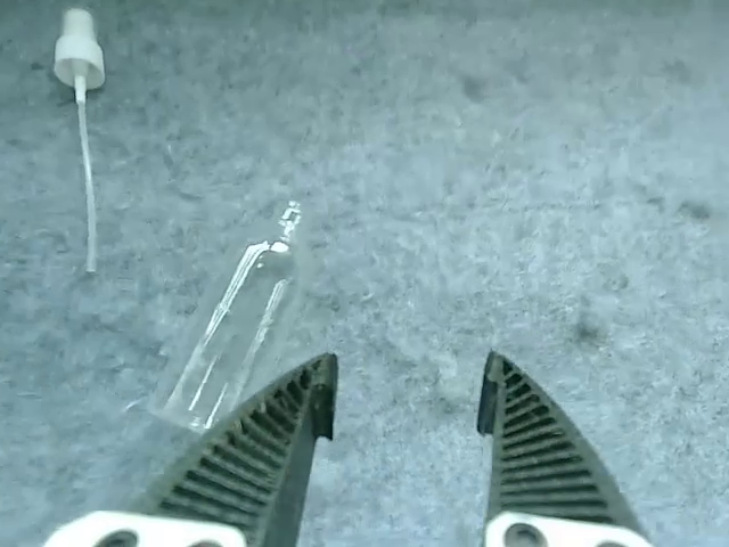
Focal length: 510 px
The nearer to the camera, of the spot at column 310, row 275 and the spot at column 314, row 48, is the spot at column 310, row 275.
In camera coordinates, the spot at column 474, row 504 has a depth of 241 millimeters.
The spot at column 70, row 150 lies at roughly 264 millimeters from the camera.
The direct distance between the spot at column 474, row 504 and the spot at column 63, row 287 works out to 219 millimeters.
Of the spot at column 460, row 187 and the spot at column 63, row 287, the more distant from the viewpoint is the spot at column 460, row 187.
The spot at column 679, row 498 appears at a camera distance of 254 millimeters.
